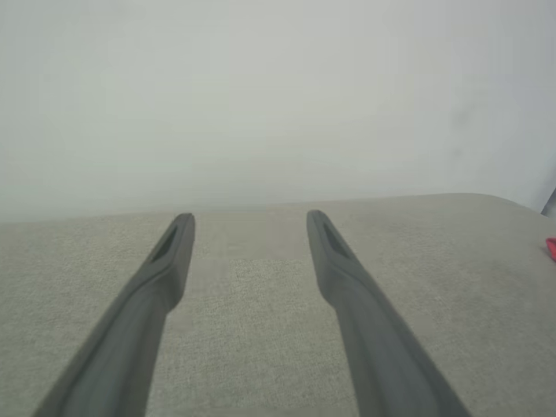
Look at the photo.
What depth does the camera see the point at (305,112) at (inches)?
It's roughly 22.2in from the lens.
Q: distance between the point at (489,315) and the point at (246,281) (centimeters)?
roughly 23.3cm
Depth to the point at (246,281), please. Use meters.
Approximately 0.281m.
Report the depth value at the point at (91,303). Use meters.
Close to 0.241m.
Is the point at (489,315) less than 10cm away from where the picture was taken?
Nope.
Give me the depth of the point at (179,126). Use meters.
Maybe 0.508m.
